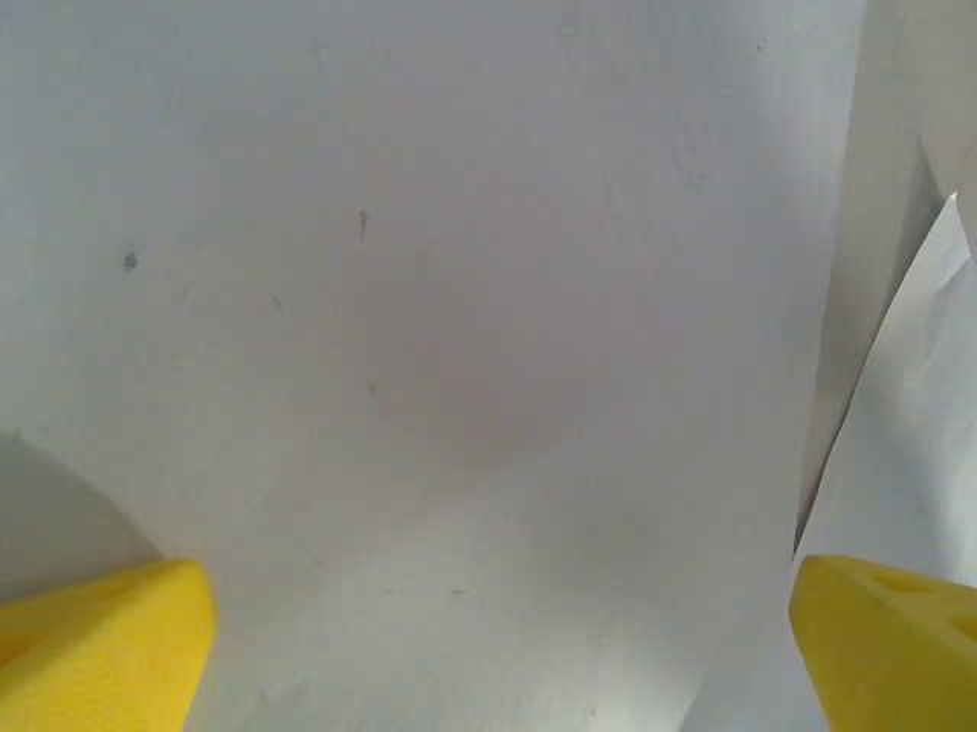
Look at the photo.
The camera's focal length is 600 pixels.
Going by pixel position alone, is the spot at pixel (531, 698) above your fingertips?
No.

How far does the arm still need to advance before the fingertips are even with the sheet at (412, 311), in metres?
Approx. 0.035 m.

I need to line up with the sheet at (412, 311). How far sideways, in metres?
Estimate: 0.016 m to the left.

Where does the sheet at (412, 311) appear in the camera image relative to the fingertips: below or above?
The sheet at (412, 311) appears above the fingertips in the camera image.

